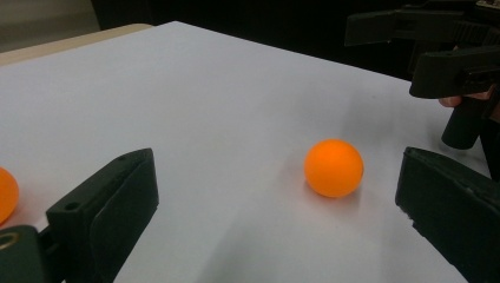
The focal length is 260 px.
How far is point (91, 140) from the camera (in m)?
0.211
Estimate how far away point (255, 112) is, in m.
0.268
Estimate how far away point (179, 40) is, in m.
0.413
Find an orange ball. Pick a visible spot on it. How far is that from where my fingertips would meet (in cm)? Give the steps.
Where the fingertips would meet: pixel (272, 158), depth ≈ 11.4 cm
Orange ball: pixel (334, 162), depth ≈ 16.5 cm
Ahead = object depth - fingertip depth = 16.5 - 11.4 = 5.1 cm
Right of the fingertips ≈ 4.5 cm
Down from the fingertips ≈ 0.6 cm
Total distance = √(ahead² + right² + down²) = √(5.1² + 4.5² + 0.6²) = 6.8 cm
